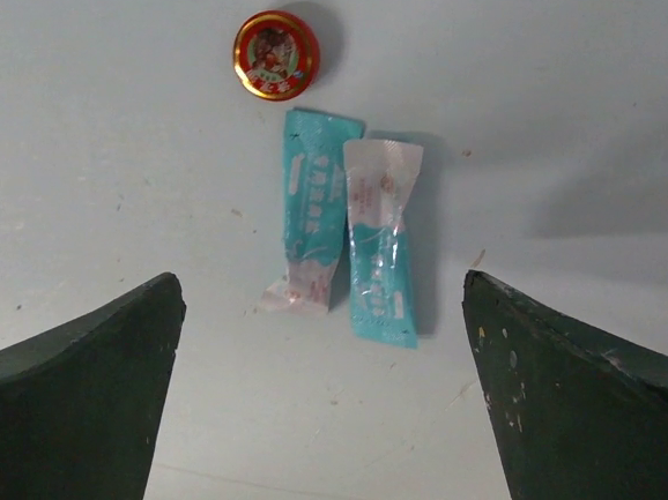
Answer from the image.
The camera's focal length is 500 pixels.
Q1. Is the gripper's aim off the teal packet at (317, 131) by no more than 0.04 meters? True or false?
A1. True.

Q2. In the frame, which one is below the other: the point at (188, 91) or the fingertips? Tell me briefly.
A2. The fingertips appear below the point at (188, 91) in the frame.

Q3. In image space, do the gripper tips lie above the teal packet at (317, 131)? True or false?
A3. False.

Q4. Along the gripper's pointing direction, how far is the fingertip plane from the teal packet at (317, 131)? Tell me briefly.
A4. The gripper's remaining advance to be level with the teal packet at (317, 131) is 4.1 centimeters.

